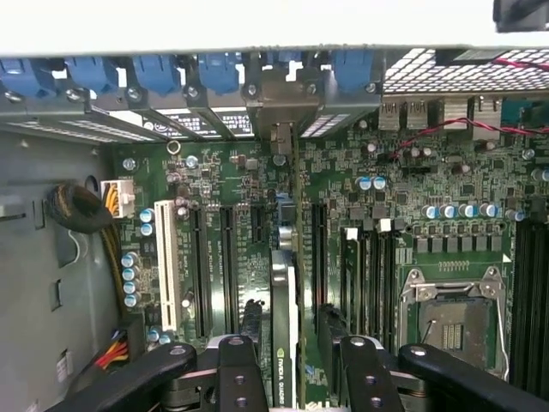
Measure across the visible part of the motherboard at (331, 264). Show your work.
True size ≈ 26.9 cm
Opposite edges: (128, 285), (515, 246)
Apparent size = √((515 - 128)² + (285 - 246)²) = 389 px
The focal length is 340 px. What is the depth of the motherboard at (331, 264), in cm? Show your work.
Depth = focal length × true size / apparent size = 340 × 26.9 / 389 = 23.5 cm
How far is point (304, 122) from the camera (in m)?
0.152
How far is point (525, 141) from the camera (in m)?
0.229
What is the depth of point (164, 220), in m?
0.218
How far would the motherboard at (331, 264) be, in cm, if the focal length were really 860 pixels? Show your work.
Depth = focal length × true size / apparent size = 860 × 26.9 / 389 = 59.5 cm
